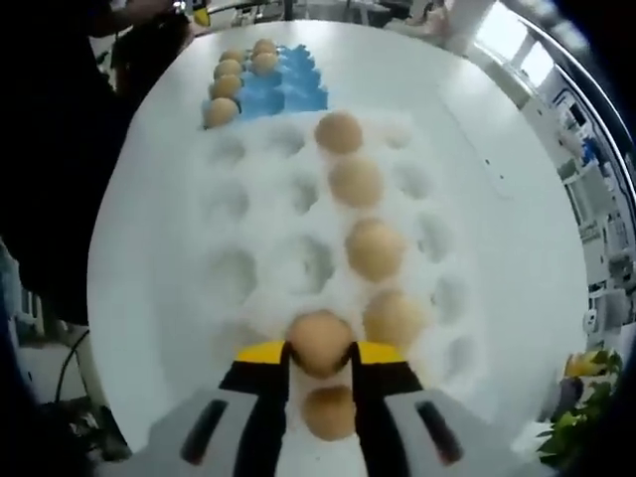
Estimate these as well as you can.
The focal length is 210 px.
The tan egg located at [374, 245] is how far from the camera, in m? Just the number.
0.128
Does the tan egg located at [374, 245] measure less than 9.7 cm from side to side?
yes
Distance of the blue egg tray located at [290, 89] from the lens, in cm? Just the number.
18.2
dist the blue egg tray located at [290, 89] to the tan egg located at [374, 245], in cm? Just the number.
19.1
